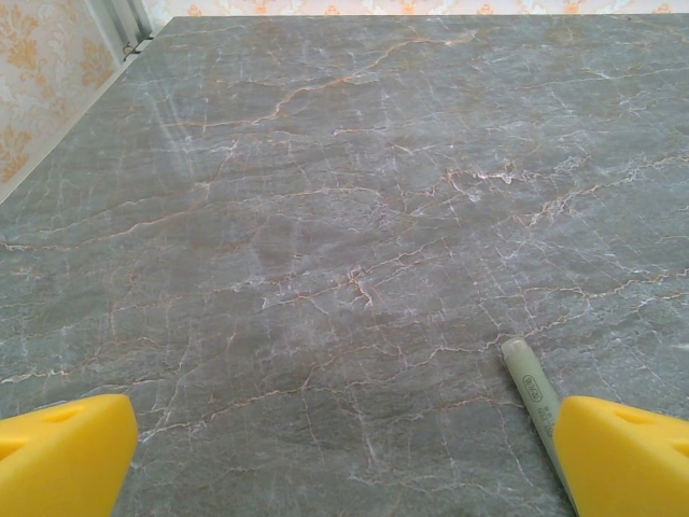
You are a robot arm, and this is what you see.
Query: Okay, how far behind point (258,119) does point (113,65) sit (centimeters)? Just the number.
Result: 13.9
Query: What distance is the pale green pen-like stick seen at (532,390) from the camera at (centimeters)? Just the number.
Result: 15.8
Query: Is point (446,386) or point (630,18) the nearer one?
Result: point (446,386)
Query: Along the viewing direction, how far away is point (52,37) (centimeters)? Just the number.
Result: 36.8
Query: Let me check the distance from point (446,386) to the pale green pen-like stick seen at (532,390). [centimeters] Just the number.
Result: 3.2
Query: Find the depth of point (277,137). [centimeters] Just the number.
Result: 27.8
